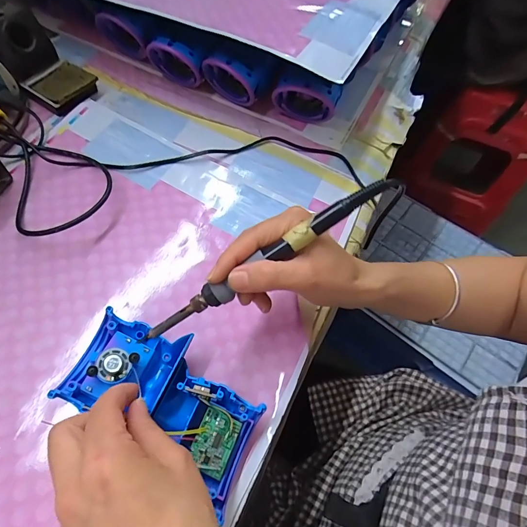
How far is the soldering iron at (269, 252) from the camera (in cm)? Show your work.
Edges: (148, 330), (400, 196)
Actual span across the view ~ 20.6 cm
Span in pixels = sqrt((400 - 148)**2 + (330 - 196)**2) = 285 px
Focal length ~ 340 px
Distance from the camera = focal length * actual span / span in pixels = 340 * 20.6 / 285 = 24.6 cm
